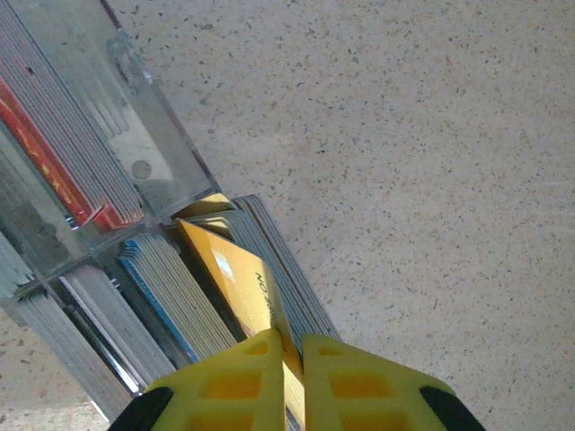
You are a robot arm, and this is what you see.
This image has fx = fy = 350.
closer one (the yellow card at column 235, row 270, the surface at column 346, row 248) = the yellow card at column 235, row 270
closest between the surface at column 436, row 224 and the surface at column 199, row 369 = the surface at column 199, row 369
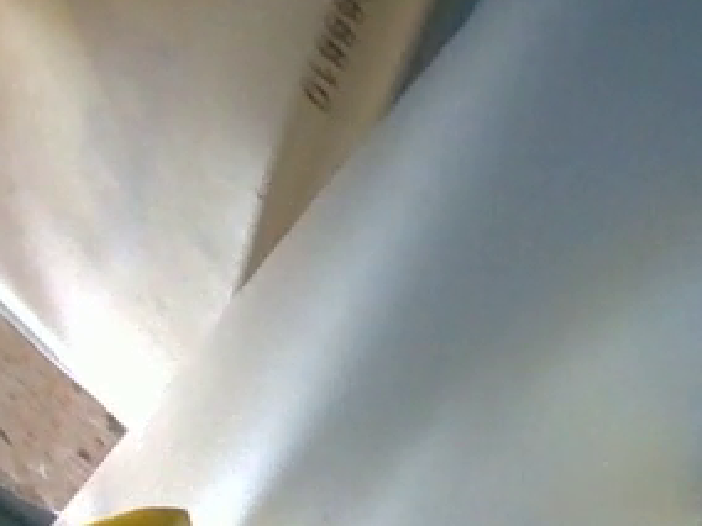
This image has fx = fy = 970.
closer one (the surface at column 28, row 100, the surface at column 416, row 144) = the surface at column 416, row 144
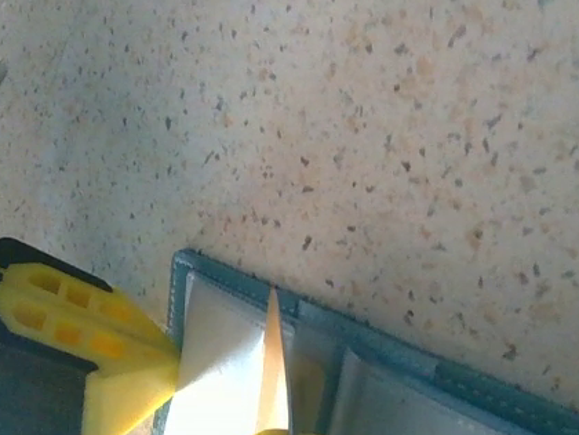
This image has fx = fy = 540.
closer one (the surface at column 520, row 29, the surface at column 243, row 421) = the surface at column 520, row 29
